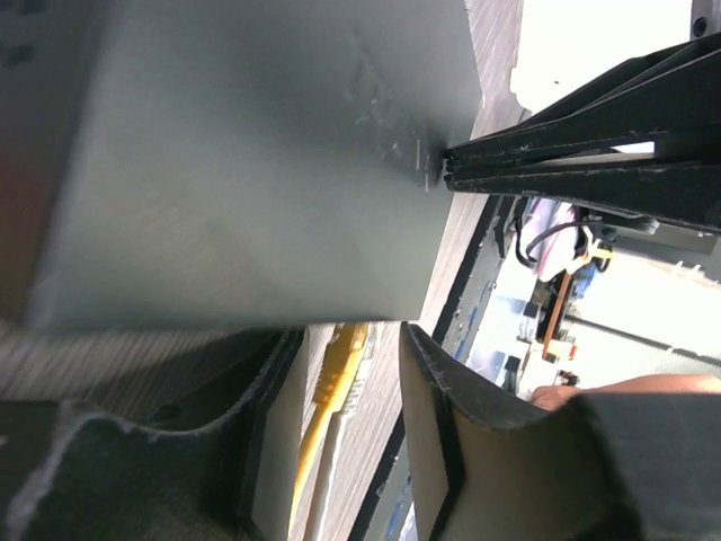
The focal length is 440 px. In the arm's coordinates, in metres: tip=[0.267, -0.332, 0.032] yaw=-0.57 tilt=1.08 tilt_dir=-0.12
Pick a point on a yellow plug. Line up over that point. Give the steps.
Yellow plug: at (346, 346)
Spot straight below the gripper: (351, 327)
Error right in the image ≈ -0.004 m
Error up in the image ≈ -0.005 m
Image right, in the arm's axes = (cos(yaw), sin(yaw)) = (cos(-0.57), sin(-0.57)) = (0.842, -0.540)
Image up, in the arm's axes = (-sin(yaw), cos(yaw)) = (0.540, 0.842)
Move = error right × image right + error up × image up = -0.004 × (0.842, -0.540) + (-0.005) × (0.540, 0.842) = (-0.006, -0.002) m
New position = tip + move = (0.267, -0.332) + (-0.006, -0.002) = (0.261, -0.334) m
Length of the move = √((-0.006)² + (-0.002)²) = 0.006 m
Lined up before the move (within 0.02 m)? 0.006 < 0.02, so yes
